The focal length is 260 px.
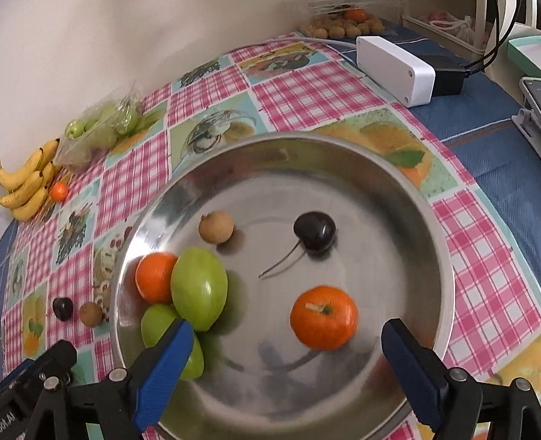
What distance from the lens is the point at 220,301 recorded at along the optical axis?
0.16m

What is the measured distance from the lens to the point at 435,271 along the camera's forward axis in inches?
4.59

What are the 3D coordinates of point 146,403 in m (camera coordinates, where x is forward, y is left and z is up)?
(0.058, 0.040, -0.054)

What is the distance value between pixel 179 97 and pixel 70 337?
382 millimetres

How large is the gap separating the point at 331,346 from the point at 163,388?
0.09 m

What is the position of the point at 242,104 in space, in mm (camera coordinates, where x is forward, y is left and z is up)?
(297, 36, 144)

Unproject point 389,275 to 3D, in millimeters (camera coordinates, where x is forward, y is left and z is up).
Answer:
(148, -75, -34)

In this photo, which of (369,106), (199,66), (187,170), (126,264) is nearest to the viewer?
(126,264)

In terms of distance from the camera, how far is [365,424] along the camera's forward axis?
9.1 centimetres

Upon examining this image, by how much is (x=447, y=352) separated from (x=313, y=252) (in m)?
0.11

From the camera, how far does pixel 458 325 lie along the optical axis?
11.9cm

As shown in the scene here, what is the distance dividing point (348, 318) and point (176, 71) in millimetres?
513

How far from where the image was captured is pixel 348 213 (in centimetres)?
17.9

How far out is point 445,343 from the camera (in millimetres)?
93

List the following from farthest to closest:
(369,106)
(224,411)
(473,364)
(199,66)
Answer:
1. (199,66)
2. (369,106)
3. (224,411)
4. (473,364)

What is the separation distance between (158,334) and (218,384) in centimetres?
5.3

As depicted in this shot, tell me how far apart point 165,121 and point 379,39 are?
30.6 cm

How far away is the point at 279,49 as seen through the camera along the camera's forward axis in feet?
1.23

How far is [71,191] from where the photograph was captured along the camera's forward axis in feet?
1.15

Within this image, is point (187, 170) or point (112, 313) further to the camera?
point (187, 170)

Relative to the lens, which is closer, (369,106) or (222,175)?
(222,175)

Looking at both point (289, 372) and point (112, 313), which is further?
point (112, 313)

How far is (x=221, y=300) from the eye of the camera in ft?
0.51
